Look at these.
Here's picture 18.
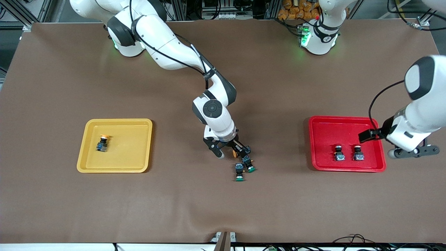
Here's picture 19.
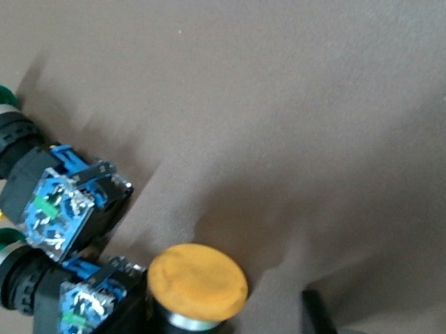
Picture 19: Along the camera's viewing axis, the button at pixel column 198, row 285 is 13 cm out.
